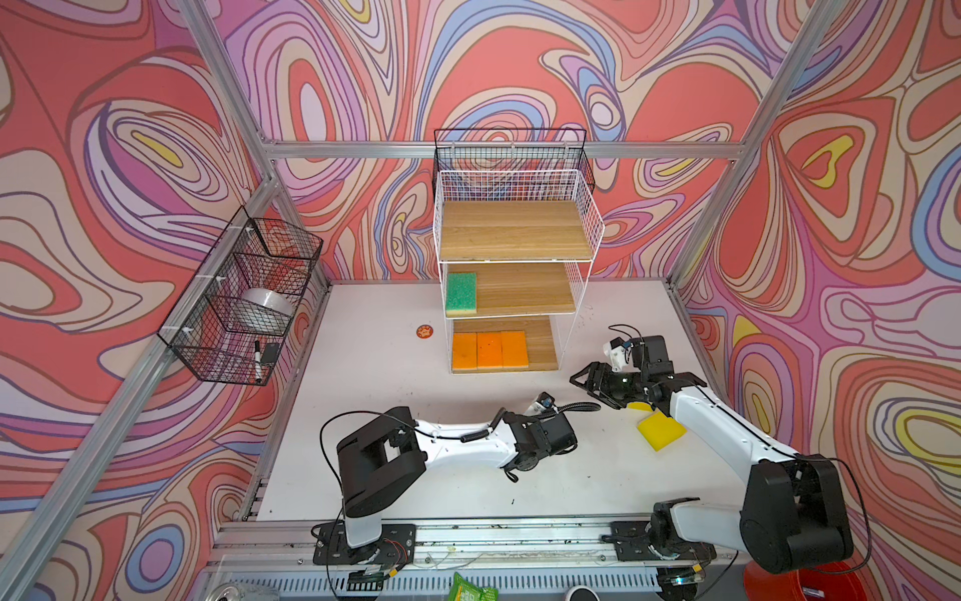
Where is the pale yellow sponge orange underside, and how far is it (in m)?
(514, 353), 1.024 m
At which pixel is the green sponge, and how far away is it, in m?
(461, 289), 0.846 m
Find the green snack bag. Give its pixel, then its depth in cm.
(460, 589), 68.5 cm
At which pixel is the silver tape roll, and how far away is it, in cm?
(267, 305), 71.5 cm
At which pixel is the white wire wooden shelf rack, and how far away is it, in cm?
(529, 239), 74.0 cm
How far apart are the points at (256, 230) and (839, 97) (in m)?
1.238
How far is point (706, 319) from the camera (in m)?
1.123
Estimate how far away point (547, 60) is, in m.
0.814
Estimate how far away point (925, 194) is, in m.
0.564
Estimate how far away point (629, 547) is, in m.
0.740
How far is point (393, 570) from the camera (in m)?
0.709
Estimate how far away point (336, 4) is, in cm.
72.9
